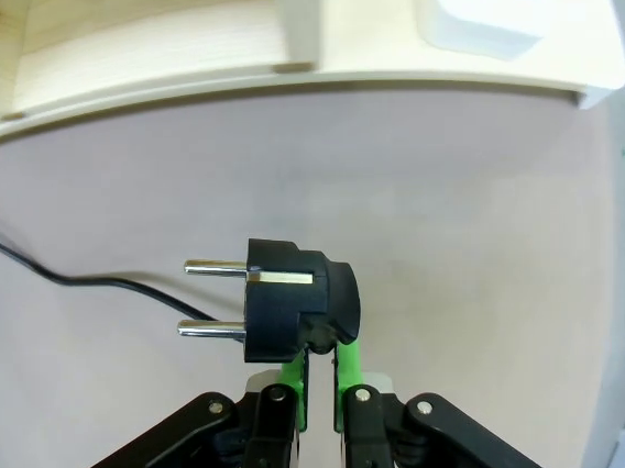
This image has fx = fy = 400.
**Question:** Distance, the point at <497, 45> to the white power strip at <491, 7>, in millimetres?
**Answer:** 31 mm

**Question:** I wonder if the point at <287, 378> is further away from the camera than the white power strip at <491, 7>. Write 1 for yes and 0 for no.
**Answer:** 0

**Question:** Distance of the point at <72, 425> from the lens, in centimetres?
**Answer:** 28.2 cm

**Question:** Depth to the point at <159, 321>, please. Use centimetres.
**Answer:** 27.4 cm

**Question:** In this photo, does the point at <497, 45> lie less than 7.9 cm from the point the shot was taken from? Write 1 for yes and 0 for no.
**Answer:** 0

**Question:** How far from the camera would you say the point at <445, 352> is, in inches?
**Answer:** 10.6 in

